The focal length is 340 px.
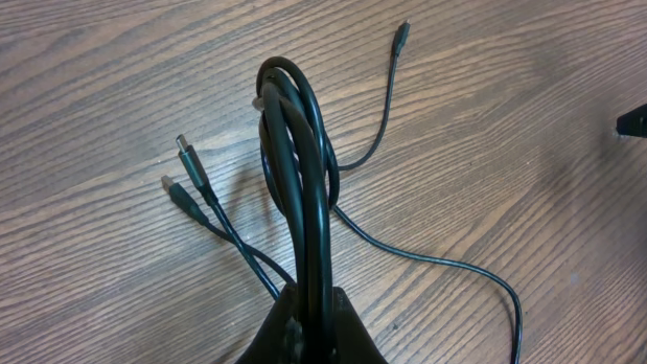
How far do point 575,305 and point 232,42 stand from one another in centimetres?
39.8

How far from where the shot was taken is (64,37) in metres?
0.26

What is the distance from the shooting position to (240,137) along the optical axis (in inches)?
10.81

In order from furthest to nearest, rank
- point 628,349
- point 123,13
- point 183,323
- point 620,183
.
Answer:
point 620,183, point 628,349, point 123,13, point 183,323

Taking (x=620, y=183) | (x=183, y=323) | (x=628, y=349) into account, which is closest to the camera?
(x=183, y=323)

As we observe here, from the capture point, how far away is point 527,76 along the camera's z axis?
373 millimetres

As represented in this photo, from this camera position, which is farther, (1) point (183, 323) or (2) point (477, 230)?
(2) point (477, 230)

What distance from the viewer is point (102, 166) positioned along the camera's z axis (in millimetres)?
243

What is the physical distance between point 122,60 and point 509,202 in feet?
1.19

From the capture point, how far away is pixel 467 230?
0.31 m

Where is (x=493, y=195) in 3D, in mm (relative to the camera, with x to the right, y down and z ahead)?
(163, 13, 325)

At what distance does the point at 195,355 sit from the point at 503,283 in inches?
10.22

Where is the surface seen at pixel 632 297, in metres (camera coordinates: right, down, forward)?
(0.310, 0.116, 0.340)

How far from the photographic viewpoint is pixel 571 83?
0.39 m

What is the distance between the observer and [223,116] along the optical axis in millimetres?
275

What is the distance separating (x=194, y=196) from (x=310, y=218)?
19.8 cm

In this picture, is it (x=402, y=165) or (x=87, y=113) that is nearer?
(x=87, y=113)

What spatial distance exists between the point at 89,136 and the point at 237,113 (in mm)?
109

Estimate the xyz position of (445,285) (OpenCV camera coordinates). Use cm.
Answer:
(10.5, 8.8, 29.1)

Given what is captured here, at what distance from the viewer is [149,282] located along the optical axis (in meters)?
0.23

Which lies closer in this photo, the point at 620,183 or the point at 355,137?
the point at 355,137

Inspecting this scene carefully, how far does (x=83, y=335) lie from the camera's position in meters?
0.22

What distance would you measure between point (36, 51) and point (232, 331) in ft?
0.83
